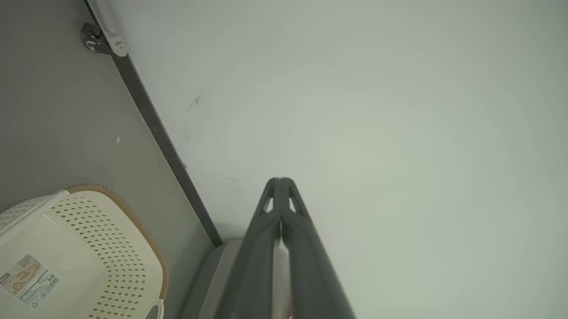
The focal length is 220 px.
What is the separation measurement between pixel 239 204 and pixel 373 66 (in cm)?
58.6

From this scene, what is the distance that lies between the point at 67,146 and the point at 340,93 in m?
0.583

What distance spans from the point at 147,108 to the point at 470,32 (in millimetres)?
778

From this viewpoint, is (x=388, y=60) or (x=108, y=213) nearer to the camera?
(x=108, y=213)

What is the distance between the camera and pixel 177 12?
452mm

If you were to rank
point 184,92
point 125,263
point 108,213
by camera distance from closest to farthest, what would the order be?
point 108,213 < point 125,263 < point 184,92

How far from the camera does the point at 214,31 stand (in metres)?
0.471

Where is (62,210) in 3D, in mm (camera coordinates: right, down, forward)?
(-376, 97, 340)

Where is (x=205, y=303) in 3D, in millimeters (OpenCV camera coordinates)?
(-222, 417, 579)

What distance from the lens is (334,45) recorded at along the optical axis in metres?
0.466

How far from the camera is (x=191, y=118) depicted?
0.599 metres

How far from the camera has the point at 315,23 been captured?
449 millimetres

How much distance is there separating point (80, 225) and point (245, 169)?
15.55 inches

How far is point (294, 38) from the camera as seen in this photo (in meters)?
0.468

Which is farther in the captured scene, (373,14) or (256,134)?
(256,134)

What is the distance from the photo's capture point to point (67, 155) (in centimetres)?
39.9

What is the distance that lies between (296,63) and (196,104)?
0.940 feet

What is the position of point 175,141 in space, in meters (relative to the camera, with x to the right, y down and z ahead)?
(-0.330, -0.034, 0.645)

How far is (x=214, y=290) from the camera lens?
60.3cm

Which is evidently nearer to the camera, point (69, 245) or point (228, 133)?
point (69, 245)

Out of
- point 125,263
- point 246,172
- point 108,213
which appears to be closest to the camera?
point 108,213

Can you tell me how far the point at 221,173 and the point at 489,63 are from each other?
28.64 inches

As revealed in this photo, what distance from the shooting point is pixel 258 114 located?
0.572 meters
